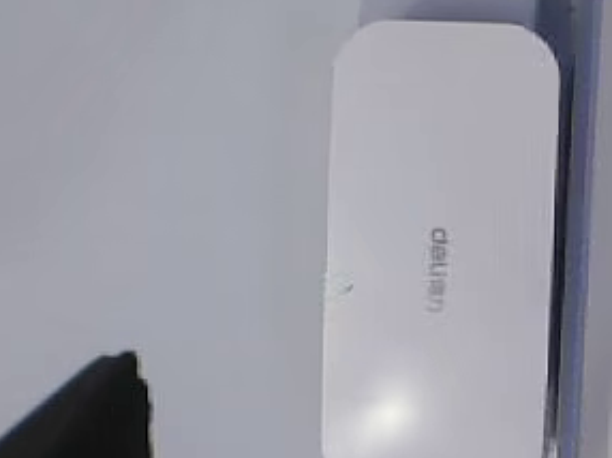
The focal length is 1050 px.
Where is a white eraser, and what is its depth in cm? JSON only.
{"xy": [444, 108], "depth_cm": 28.3}
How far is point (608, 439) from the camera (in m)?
0.323
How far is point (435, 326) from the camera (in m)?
0.286
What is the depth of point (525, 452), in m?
0.290
